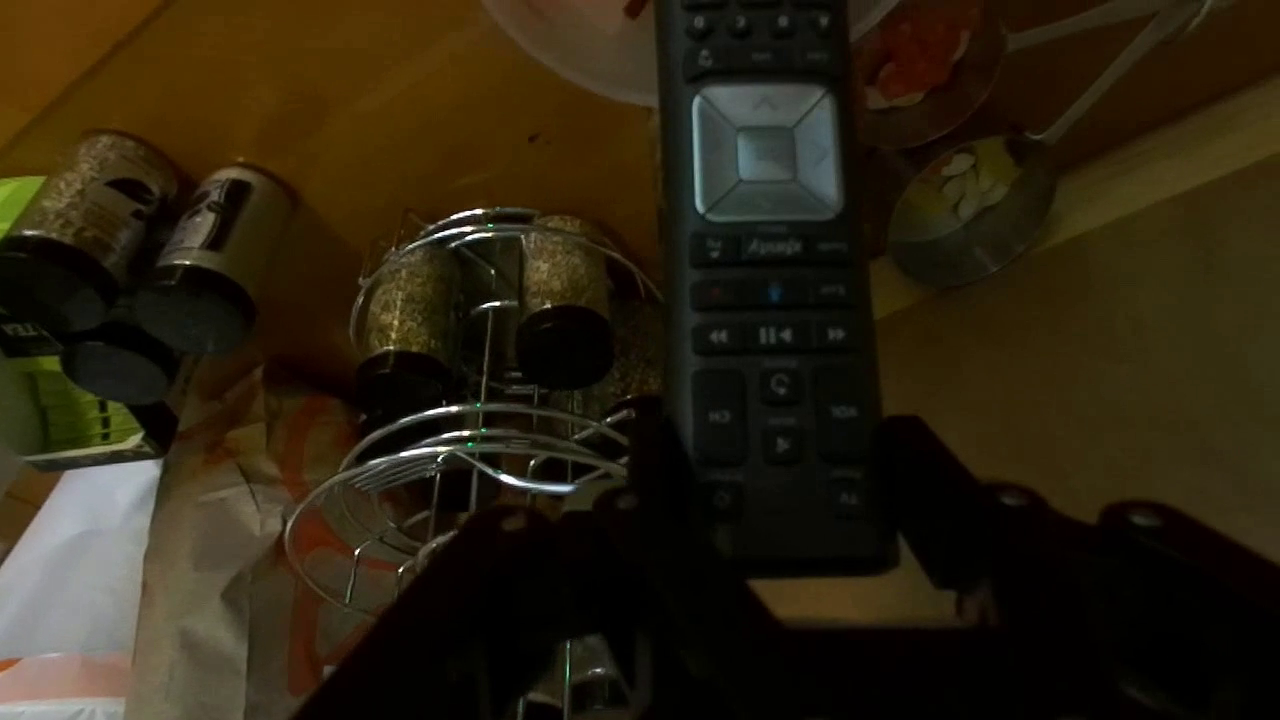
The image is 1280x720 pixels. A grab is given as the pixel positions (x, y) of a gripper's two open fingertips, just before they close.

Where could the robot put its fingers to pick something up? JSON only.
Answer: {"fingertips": [[151, 224], [274, 311]]}

